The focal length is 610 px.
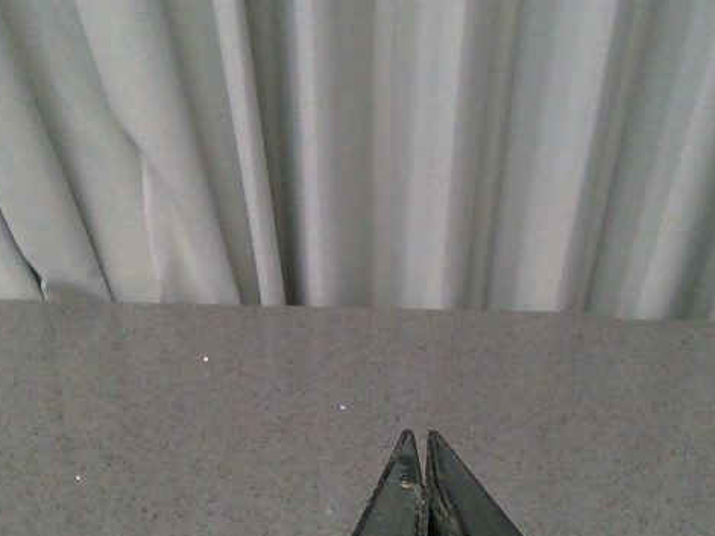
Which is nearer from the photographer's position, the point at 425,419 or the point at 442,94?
the point at 425,419

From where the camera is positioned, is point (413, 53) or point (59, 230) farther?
point (59, 230)

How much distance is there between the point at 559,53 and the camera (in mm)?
592

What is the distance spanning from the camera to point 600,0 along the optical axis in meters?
0.550

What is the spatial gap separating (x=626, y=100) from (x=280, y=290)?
0.422 metres

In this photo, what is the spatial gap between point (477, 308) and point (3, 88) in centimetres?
55.6

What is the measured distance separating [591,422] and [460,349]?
151 millimetres

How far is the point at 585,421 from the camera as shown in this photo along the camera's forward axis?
0.522m

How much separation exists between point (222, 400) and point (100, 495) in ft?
0.447

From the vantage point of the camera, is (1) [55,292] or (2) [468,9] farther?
(1) [55,292]

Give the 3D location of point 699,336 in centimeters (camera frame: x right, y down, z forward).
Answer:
(36.8, 7.4, 64.6)

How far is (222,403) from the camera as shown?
21.57 inches

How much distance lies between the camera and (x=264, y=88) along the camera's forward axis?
625 mm

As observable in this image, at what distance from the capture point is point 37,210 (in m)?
0.649

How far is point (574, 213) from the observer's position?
63.9 cm

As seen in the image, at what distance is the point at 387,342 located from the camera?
639mm

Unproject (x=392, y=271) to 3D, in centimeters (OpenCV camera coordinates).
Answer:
(4.1, 0.5, 72.2)

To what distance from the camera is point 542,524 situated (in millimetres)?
424

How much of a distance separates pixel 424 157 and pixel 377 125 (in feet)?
0.201

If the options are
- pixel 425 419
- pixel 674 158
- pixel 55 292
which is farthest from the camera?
pixel 55 292

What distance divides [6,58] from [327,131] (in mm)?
309

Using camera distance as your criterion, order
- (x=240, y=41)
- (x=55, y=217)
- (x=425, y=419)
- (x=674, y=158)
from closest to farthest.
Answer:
(x=425, y=419) → (x=240, y=41) → (x=674, y=158) → (x=55, y=217)

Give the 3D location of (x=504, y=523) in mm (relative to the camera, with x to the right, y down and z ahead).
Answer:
(18, 32, 73)
